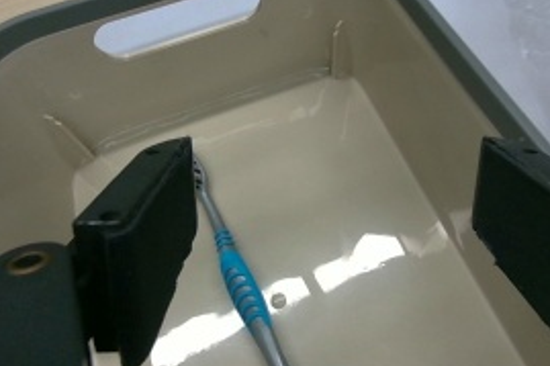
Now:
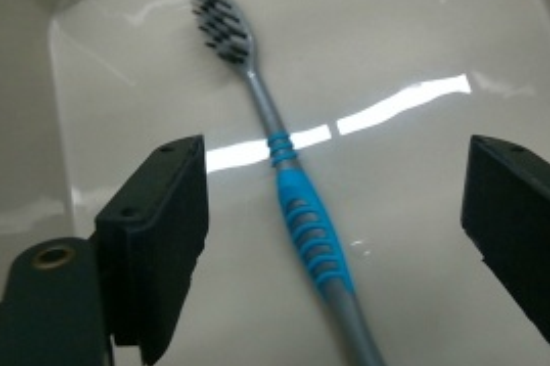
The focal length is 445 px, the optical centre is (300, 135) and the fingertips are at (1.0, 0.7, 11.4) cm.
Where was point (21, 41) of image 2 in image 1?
[56, 187]
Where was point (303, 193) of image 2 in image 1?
[237, 264]
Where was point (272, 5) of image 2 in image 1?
[217, 154]
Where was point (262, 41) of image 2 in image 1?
[211, 175]
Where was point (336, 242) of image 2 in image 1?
[259, 295]
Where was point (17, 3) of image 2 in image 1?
[56, 165]
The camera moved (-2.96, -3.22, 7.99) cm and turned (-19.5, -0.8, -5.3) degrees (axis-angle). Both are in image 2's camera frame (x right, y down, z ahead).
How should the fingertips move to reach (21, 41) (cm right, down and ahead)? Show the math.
Match in image 1: (56, 187)
Lens distortion: small
With the camera's turn undone = (56, 187) rotated by (19.5, 0.8, 5.3) degrees = (61, 11)
Disparity in x = 61 - 21 = 40 px
Pixels from centre = 61 - 300 = -239 px
Depth = (focal length × move right - pixels from centre × move ahead) / disparity = (445 × (-2.96) - (-239) × 7.99) / 40 = (-1317.2 - (-1909.61)) / 40 = 592.41 / 40 = 14.8 cm
Right of the camera = (x - centre x) × depth / focal length = (21 - 300) × 14.8 / 445 = -9.3 cm
Down from the camera = (y - centre y) × depth / focal length = (41 - 135) × 14.8 / 445 = -3.1 cm
From the fingertips = (right, down, depth) - fingertips = (-9.3, -3.1, 14.8) - (1.0, 0.7, 11.4) = (-10.3, -3.8, 3.4) cm
Between the fingers? no
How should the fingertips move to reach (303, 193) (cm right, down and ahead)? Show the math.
Match in image 1: (237, 264)
Lens distortion: small
With the camera's turn undone = (237, 264) rotated by (19.5, 0.8, 5.3) degrees = (241, 103)
Disparity in y = 103 - 193 = -90 px
Pixels from centre = 103 - 135 = -32 px
Depth = (focal length × move down - pixels from centre × move ahead) / disparity = (445 × (-3.22) - (-32) × 7.99) / (-90) = (-1432.9 - (-255.68)) / (-90) = -1177.22 / (-90) = 13.1 cm
Right of the camera = (x - centre x) × depth / focal length = (303 - 300) × 13.1 / 445 = 0.1 cm
Down from the camera = (y - centre y) × depth / focal length = (193 - 135) × 13.1 / 445 = 1.7 cm
From the fingertips = (right, down, depth) - fingertips = (0.1, 1.7, 13.1) - (1.0, 0.7, 11.4) = (-0.9, 1.0, 1.7) cm
Between the fingers? maybe
